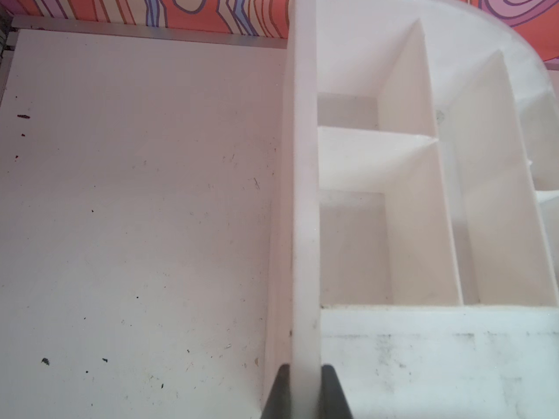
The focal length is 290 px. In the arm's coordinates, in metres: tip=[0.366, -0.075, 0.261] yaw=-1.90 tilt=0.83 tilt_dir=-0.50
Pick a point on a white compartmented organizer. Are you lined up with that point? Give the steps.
White compartmented organizer: at (478, 334)
Going straight down, the gripper lands at: (304, 382)
Gap right in the image ≈ 0.102 m
Gap up in the image ≈ 0.013 m
Image right, in the arm's axes = (cos(yaw), sin(yaw)) = (cos(-1.90), sin(-1.90)) = (-0.323, -0.946)
Image up, in the arm's axes = (-sin(yaw), cos(yaw)) = (0.946, -0.323)
Move = gap right × image right + gap up × image up = 0.102 × (-0.323, -0.946) + 0.013 × (0.946, -0.323) = (-0.021, -0.101) m
Target = tip + move = (0.366, -0.075) + (-0.021, -0.101) = (0.345, -0.176) m
Length of the move = √((-0.021)² + (-0.101)²) = 0.103 m
Lined up (within 0.02 m)? 0.103 ≥ 0.02, so no
